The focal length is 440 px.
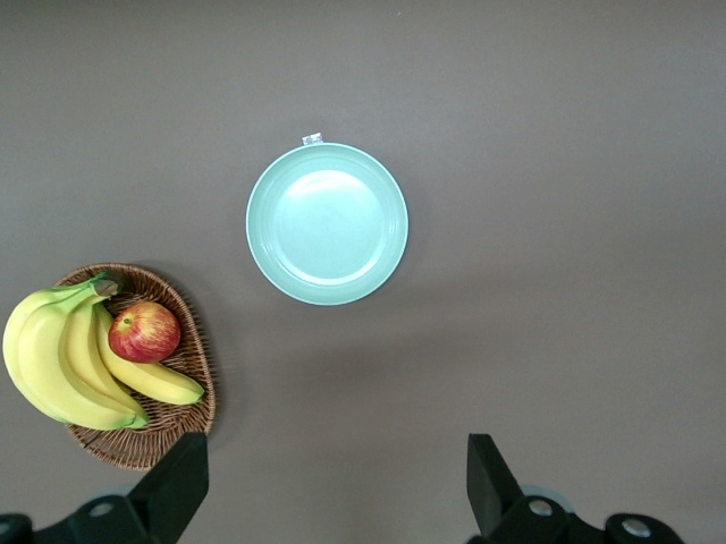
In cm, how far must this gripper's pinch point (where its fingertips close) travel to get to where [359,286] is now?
39.3

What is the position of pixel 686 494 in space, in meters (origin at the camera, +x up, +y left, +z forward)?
(-0.308, -0.453, 0.617)

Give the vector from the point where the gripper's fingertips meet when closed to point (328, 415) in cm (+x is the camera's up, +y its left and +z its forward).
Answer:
(-12.6, 4.2, 43.4)

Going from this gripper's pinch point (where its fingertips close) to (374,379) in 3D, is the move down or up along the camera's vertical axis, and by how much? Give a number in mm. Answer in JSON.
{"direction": "down", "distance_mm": 75}

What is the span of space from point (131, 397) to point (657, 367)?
69.1 cm

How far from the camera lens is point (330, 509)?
62.0 cm

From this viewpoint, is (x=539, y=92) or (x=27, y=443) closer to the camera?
(x=539, y=92)

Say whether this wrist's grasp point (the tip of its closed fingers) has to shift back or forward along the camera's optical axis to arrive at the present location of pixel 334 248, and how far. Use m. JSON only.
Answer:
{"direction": "forward", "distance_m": 0.393}

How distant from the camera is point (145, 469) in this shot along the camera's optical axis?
0.579m

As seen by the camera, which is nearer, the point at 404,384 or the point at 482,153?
the point at 482,153

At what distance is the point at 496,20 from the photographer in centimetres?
52.1

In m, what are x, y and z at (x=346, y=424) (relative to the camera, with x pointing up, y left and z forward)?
(-0.202, 0.027, 0.600)

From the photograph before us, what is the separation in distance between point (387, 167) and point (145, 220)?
1.030ft

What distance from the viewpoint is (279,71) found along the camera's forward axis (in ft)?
1.738

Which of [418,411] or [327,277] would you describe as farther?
[418,411]

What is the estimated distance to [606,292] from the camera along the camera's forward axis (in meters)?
0.573

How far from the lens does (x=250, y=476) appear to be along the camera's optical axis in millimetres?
612

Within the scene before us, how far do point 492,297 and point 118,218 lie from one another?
492 millimetres

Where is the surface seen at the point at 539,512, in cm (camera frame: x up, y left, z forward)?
(-5.5, -4.0, 10.2)

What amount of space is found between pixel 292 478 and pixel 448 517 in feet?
0.752

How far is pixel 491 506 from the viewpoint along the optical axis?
0.395 ft

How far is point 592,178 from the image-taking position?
1.805 feet

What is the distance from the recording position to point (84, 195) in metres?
0.552

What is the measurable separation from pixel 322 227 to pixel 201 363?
0.233 m

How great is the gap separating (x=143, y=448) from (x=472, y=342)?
0.464 metres
